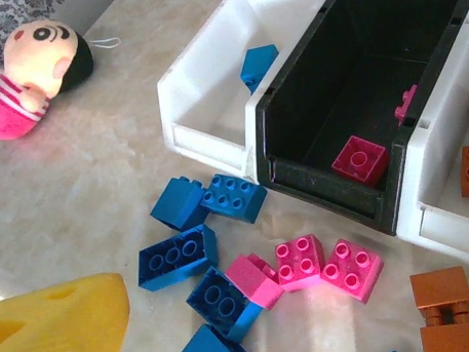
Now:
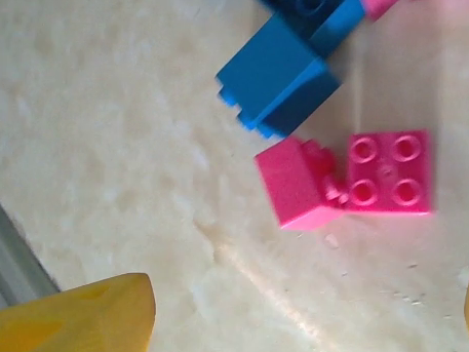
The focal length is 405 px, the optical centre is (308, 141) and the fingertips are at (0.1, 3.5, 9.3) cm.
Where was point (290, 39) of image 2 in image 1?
[215, 339]
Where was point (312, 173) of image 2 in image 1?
out of view
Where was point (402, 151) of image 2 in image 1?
out of view
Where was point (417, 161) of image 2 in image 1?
out of view
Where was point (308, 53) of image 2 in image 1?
[226, 349]
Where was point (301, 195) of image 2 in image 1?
out of view
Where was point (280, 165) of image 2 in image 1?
out of view
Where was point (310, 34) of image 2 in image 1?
[228, 331]
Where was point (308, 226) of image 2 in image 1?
out of view
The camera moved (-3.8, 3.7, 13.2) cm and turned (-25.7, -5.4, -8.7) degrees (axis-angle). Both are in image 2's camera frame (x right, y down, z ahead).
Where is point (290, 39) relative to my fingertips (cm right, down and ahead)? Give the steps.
Match in image 1: (215, 339)
Lens distortion: small
Corrected for the turn = (215, 339) rotated by (25.7, 5.4, 8.7) degrees = (249, 131)
Disparity in y = 131 − 39 = 92 px
Pixels from centre = 131 − 141 = -10 px
Depth = (focal length × move down − pixels from centre × move ahead) / disparity = (405 × 3.7 − (-10) × 13.2) / 92 = (1498.5 − (-132)) / 92 = 1630.5 / 92 = 17.7 cm
Right of the camera = (x − centre x) × depth / focal length = (290 − 308) × 17.7 / 405 = -0.8 cm
Down from the camera = (y − centre y) × depth / focal length = (39 − 141) × 17.7 / 405 = -4.5 cm
From the fingertips = (right, down, depth) − fingertips = (-0.8, -4.5, 17.7) − (0.1, 3.5, 9.3) = (-0.9, -8.0, 8.4) cm
Is that point where the fingertips would close? no
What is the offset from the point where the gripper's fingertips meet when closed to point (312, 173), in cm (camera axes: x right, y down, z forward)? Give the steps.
Match in image 1: out of view, so can't triangulate
Depth by eye ≈ 15.3 cm
Right of the camera = (x − centre x) × depth / focal length = (312 − 308) × 15.3 / 405 = 0.2 cm
Down from the camera = (y − centre y) × depth / focal length = (173 − 141) × 15.3 / 405 = 1.2 cm
From the fingertips = (right, down, depth) − fingertips = (0.2, 1.2, 15.3) − (0.1, 3.5, 9.3) = (0.1, -2.3, 6.0) cm
Is that point where the fingertips would close? no
